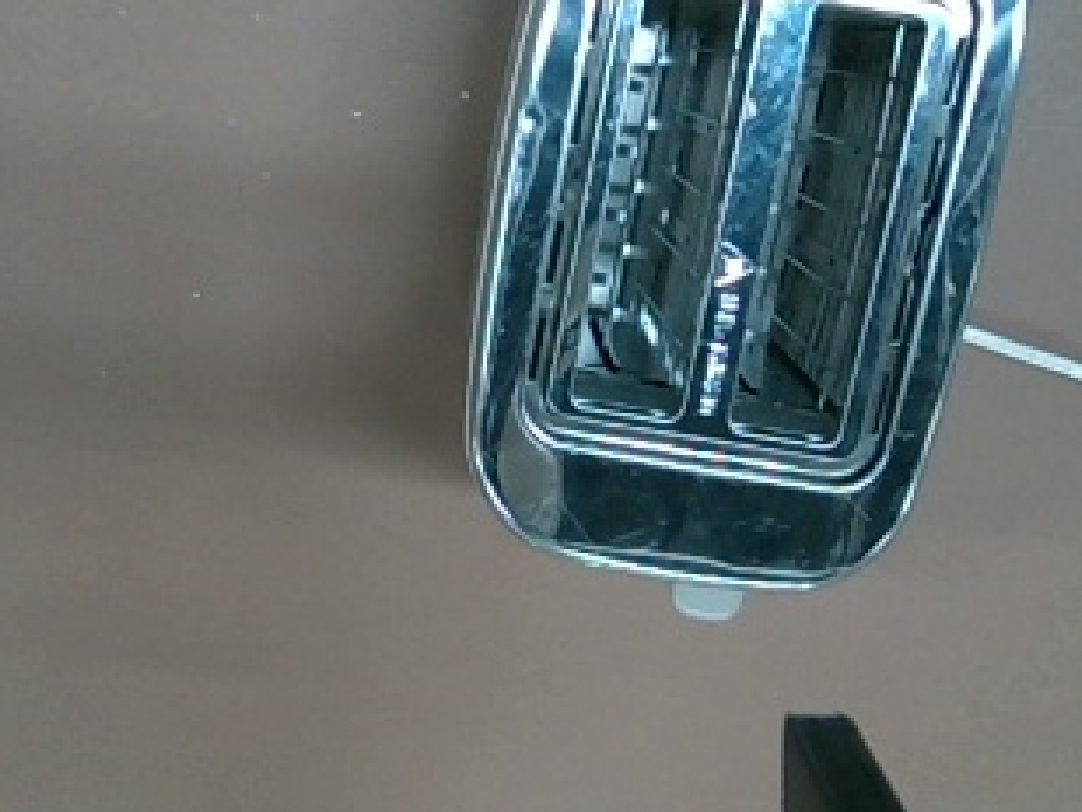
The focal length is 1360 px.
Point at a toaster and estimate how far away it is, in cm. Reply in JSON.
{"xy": [751, 225], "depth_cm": 42.7}
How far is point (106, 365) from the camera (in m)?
0.620
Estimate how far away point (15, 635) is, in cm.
64.3
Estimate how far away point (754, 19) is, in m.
0.415
